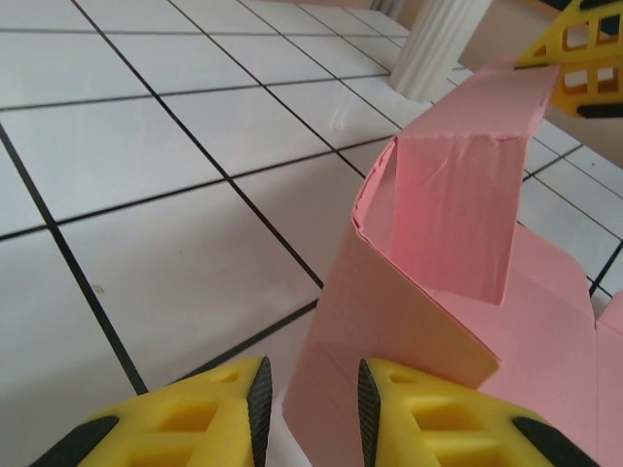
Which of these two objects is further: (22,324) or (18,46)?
(18,46)

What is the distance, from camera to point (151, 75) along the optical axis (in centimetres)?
30.1

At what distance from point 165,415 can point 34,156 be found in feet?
0.668

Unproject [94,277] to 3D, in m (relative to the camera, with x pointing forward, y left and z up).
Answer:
(0.172, 0.096, -0.019)

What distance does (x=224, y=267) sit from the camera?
0.648 feet

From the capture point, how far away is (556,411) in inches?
7.72

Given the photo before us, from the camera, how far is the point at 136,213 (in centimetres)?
20.3

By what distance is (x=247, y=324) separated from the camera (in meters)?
0.179

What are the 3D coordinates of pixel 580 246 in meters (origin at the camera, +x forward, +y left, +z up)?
(0.322, -0.229, -0.009)

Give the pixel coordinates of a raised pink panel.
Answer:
[428,264]

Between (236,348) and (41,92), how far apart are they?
214mm

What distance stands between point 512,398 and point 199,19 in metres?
0.434

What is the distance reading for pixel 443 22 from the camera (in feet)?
1.222

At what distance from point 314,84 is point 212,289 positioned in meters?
0.267

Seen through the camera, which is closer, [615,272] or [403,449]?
[403,449]

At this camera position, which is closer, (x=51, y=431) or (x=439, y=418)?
(x=439, y=418)

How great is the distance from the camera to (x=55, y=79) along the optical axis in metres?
0.261

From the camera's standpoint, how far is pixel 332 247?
0.231 meters
